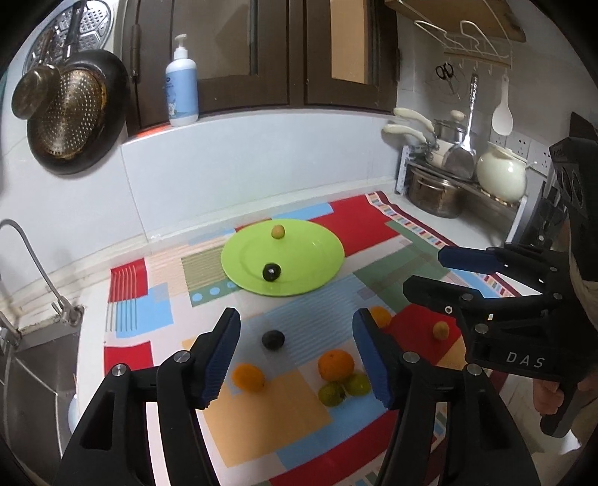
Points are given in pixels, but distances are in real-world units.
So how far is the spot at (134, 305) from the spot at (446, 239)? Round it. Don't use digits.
Sixty-seven centimetres.

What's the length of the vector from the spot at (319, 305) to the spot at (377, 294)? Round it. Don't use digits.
Ten centimetres.

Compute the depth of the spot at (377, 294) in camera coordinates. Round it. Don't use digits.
Thirty-five centimetres.

